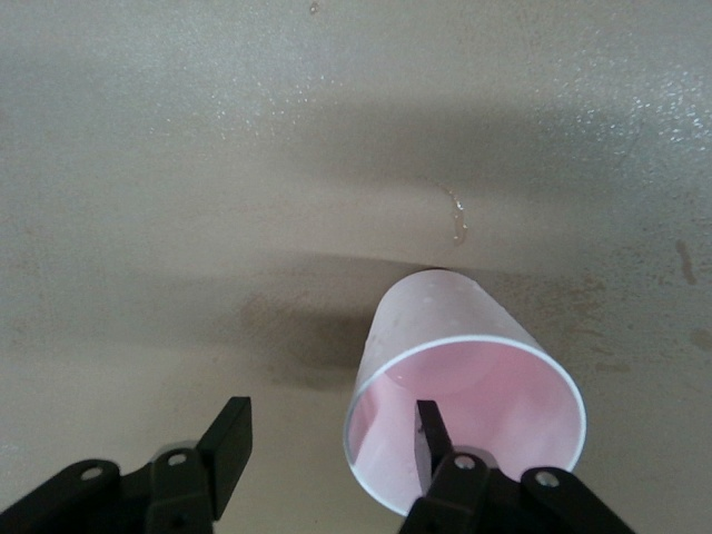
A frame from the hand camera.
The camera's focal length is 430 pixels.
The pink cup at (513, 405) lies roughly 7 cm from the fingertips.
